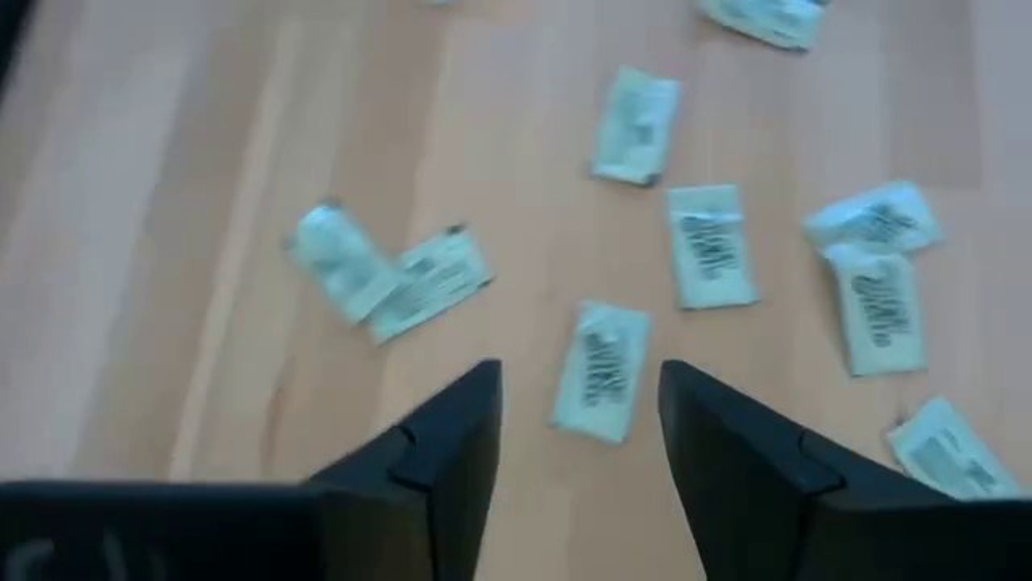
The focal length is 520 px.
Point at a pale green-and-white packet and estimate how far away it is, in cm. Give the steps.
Location: (703, 210)
Edges: (698, 187), (721, 306)
Span in the image = √((721 − 698)² + (306 − 187)²) = 121 px
Actual span ≈ 6.1 cm
Distance = focal length × actual span / span in the image = 520 × 6.1 / 121 = 26.2 cm
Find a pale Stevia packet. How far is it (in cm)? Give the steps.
Location: (597, 396)
Edges: (588, 432), (617, 307)
Span in the image = √((617 − 588)² + (432 − 307)²) = 128 px
Actual span ≈ 6.0 cm
Distance = focal length × actual span / span in the image = 520 × 6.0 / 128 = 24.4 cm
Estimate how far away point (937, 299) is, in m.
0.246
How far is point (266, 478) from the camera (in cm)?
23.9
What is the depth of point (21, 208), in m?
0.273
